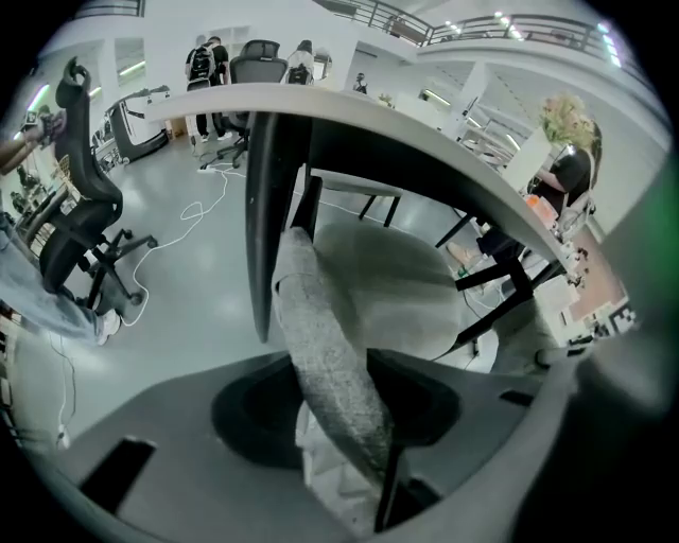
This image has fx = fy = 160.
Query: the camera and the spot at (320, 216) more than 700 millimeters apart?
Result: yes
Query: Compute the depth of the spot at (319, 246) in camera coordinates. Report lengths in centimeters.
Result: 36
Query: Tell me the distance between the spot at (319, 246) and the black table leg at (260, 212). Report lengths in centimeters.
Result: 22
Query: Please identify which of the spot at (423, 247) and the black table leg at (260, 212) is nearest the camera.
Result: black table leg at (260, 212)
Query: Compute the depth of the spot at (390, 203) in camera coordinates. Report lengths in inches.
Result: 57
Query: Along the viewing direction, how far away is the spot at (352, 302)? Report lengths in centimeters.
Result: 28
